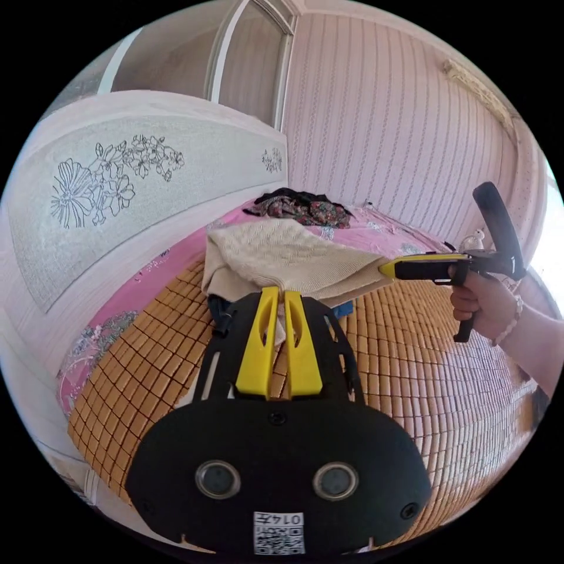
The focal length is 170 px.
> What's the depth to the bed near (x=411, y=376), in cm? Leave out the unit.
24.6
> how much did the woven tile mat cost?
can't tell from the photo
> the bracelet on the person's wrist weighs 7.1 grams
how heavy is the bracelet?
the bracelet weighs 7.1 grams.
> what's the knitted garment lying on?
the tiled mat on the bed
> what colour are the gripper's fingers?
yellow
